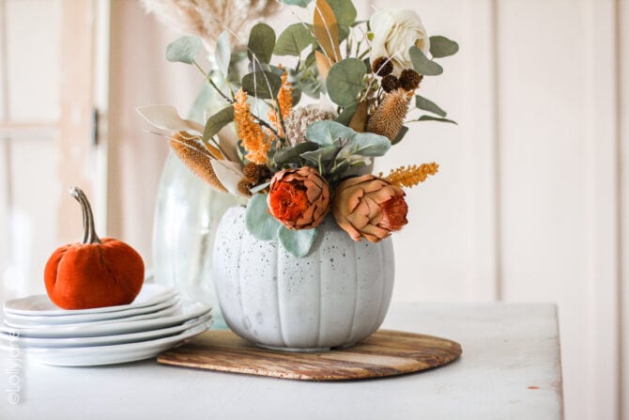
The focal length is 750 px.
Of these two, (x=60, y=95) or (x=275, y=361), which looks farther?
(x=60, y=95)

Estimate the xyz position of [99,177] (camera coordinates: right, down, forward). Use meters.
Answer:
(-0.51, -0.08, 1.77)

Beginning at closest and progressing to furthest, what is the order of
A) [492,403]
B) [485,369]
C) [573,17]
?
[492,403] → [485,369] → [573,17]

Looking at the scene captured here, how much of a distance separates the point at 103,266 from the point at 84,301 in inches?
1.5

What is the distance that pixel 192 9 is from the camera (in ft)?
2.86

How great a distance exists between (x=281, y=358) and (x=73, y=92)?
124cm

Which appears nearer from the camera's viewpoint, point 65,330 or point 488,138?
point 65,330

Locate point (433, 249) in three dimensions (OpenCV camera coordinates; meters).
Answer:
(0.28, 0.09, 1.75)

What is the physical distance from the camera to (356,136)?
653 millimetres

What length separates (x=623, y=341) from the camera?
1667mm

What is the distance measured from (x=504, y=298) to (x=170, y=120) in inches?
47.0

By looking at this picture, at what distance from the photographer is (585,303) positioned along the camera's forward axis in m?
1.68

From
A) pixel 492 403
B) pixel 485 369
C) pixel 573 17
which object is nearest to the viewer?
pixel 492 403

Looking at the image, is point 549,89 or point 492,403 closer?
point 492,403

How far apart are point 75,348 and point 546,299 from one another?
4.10ft

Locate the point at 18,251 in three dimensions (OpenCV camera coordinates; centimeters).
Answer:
(-69, 10, 175)

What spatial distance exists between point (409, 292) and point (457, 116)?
0.43m

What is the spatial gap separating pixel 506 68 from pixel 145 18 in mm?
898

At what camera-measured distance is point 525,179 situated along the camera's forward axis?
5.58ft

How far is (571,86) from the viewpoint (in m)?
1.67

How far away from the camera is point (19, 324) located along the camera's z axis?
726mm

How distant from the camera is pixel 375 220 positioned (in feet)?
2.15

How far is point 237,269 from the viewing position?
727mm
